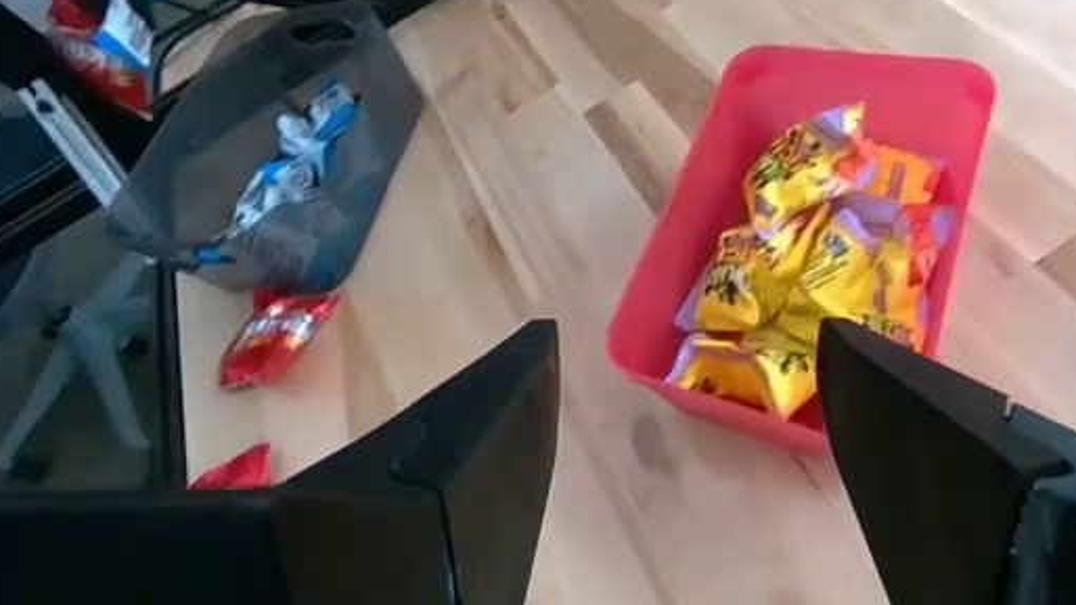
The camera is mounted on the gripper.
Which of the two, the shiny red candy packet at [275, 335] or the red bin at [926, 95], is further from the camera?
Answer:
shiny red candy packet
